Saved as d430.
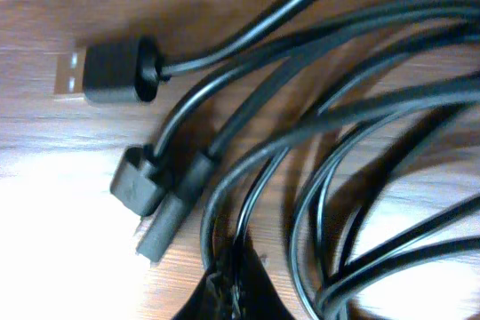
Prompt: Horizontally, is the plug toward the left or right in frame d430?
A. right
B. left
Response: B

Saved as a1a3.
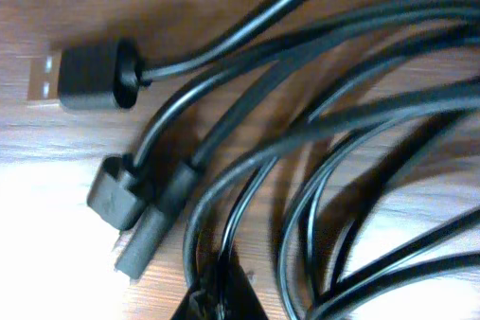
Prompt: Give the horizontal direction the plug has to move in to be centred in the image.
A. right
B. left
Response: A

